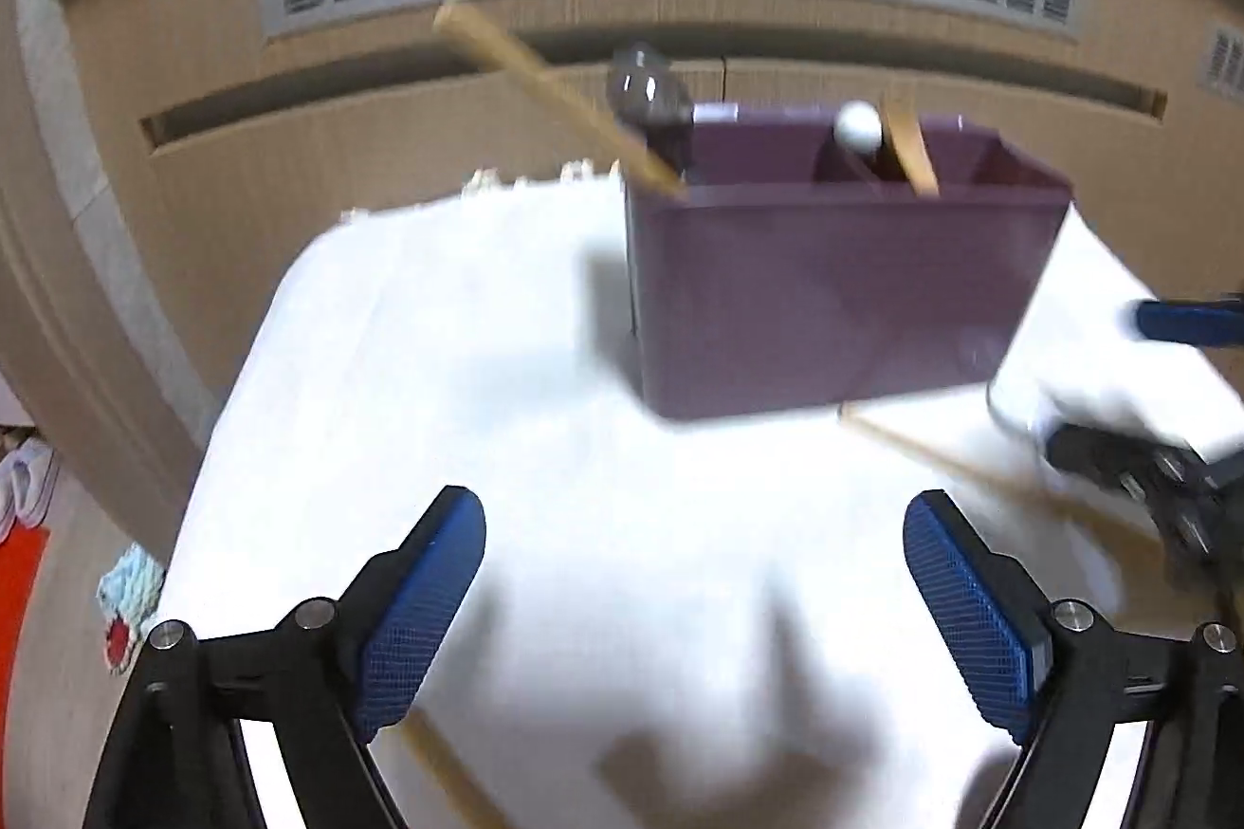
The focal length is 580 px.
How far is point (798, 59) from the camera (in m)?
0.36
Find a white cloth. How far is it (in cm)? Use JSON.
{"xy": [697, 677], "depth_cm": 16.1}
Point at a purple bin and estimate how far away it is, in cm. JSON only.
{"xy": [796, 280], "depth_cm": 20.1}
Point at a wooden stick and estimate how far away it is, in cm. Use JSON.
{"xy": [465, 27], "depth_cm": 10.3}
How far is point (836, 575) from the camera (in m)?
0.19
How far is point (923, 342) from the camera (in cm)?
23.5
